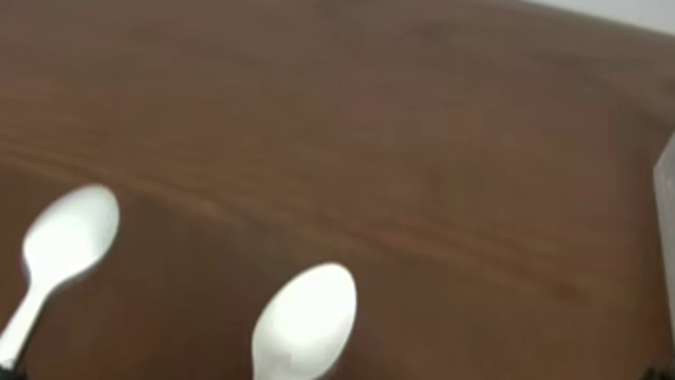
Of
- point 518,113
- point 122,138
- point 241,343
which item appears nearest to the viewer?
point 241,343

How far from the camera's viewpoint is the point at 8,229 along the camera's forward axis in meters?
0.294

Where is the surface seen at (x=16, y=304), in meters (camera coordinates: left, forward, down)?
(0.135, 0.267, 0.048)

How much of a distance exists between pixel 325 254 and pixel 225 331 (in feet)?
0.220

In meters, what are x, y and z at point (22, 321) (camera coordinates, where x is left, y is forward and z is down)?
(0.129, 0.260, 0.054)

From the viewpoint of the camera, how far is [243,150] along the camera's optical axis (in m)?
0.365

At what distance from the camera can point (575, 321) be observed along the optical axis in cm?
32.2

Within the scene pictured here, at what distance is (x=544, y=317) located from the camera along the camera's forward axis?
0.319 meters

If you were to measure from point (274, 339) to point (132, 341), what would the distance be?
0.059 meters

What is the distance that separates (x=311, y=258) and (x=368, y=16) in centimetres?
25.9

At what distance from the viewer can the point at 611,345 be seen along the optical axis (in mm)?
315

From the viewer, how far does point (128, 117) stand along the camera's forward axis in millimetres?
368

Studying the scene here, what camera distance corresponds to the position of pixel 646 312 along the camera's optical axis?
0.336 metres

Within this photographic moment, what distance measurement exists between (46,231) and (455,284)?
0.198 m

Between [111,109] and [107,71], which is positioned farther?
[107,71]

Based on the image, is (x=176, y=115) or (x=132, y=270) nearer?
(x=132, y=270)

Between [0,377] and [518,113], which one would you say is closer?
[0,377]

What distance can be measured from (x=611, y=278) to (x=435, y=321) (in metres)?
0.112

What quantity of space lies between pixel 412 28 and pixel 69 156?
0.944 ft

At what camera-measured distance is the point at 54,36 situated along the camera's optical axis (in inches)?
16.14

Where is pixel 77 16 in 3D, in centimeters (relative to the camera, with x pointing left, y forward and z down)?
(17.8, 43.2, -11.9)

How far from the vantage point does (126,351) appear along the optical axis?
0.262m

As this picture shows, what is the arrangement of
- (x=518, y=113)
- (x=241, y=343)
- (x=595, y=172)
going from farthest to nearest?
1. (x=518, y=113)
2. (x=595, y=172)
3. (x=241, y=343)
